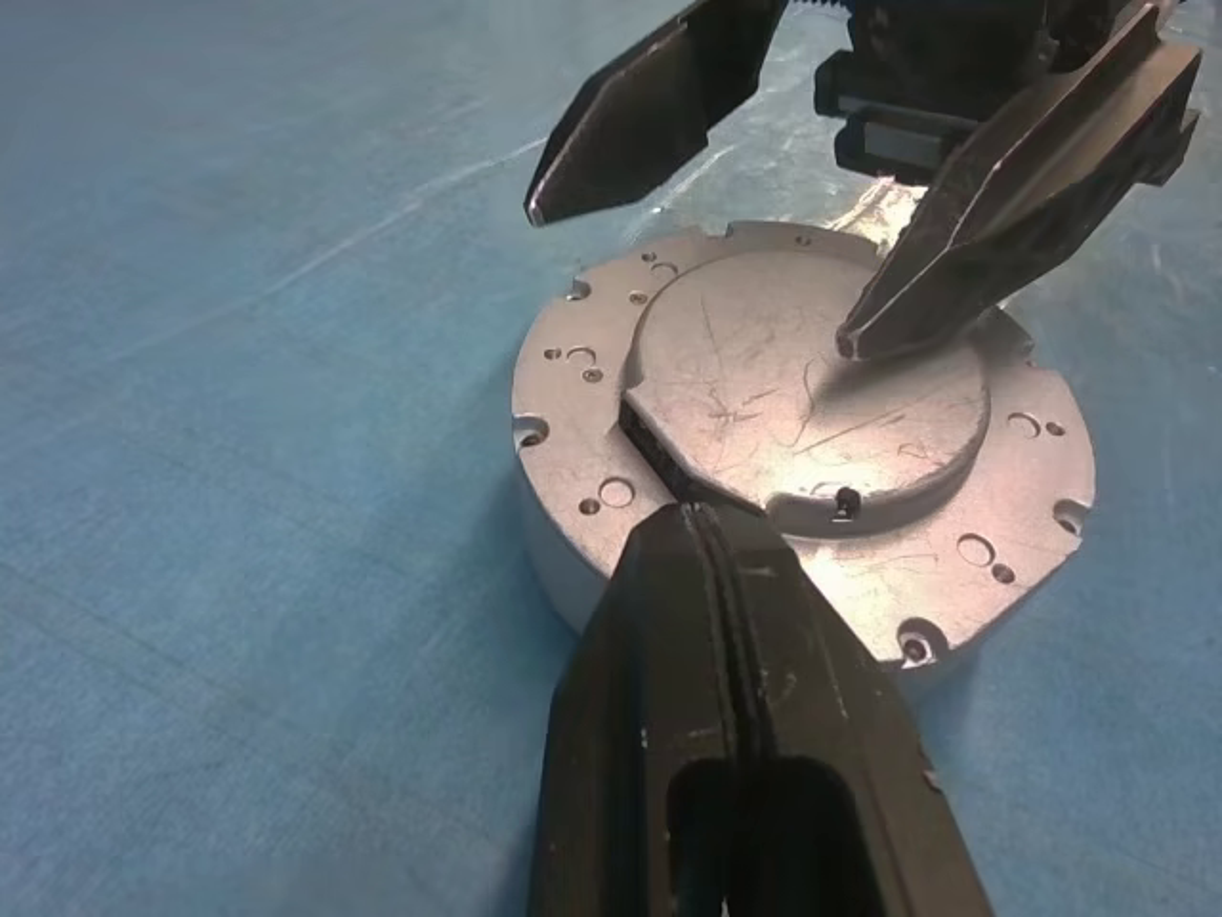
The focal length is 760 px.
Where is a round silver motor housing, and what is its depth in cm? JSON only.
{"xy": [927, 482], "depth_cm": 10.7}
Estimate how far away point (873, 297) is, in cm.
11.5
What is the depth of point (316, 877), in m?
0.103
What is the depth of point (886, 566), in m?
0.104
